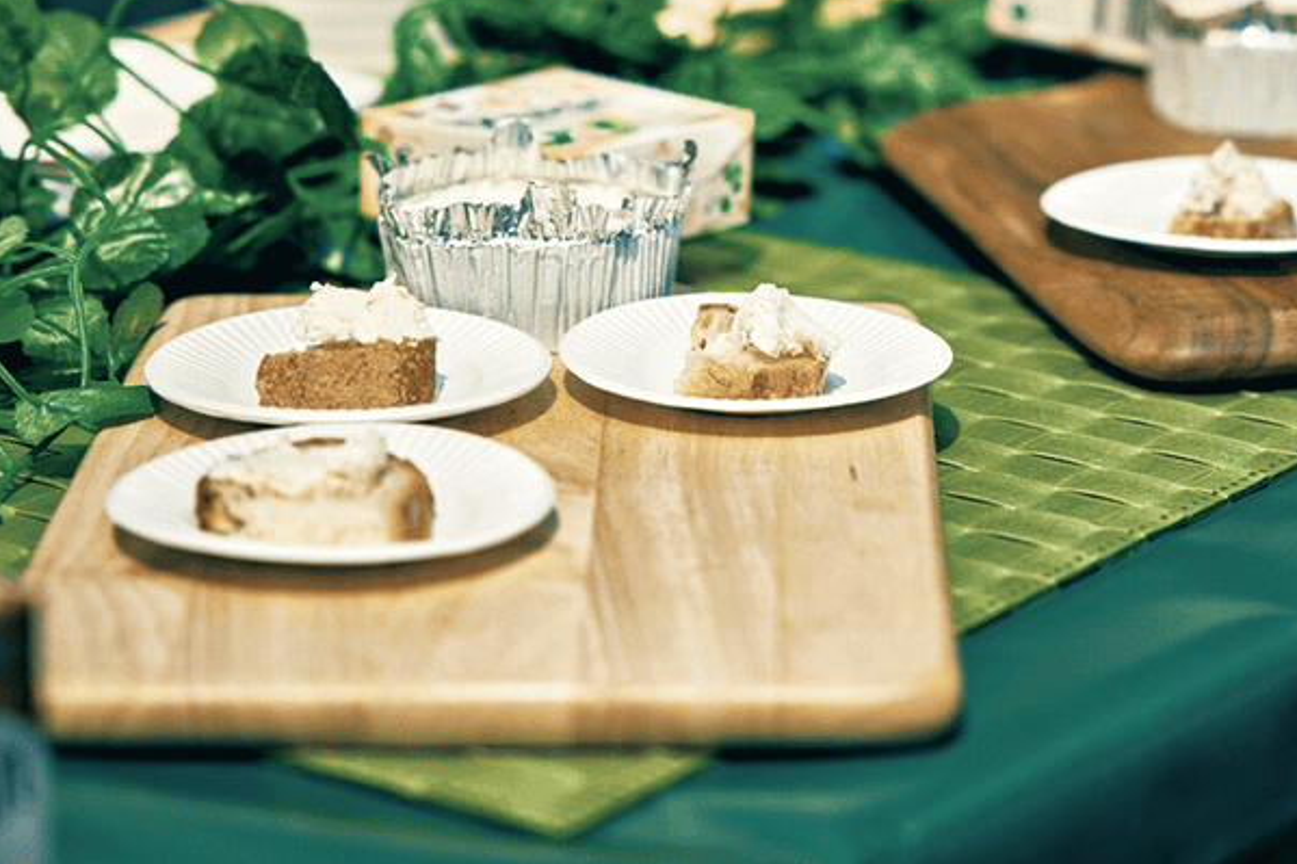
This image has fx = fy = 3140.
For the log: distance between the white plate seen at column 442, row 455 and the fluted foil cup seen at column 535, row 228, in m?
0.145 metres
Tell me the actual length of the cardboard box seen at column 583, row 131. [m]
0.158 metres
Tell me the actual length of the white plate seen at column 442, row 455. [m]
0.143 metres
The fluted foil cup seen at column 535, row 228 length, in m?
0.112 metres
